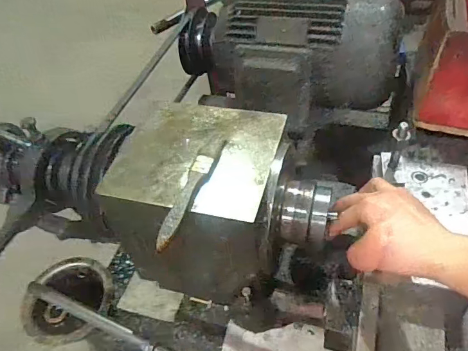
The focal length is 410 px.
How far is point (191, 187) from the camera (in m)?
0.409
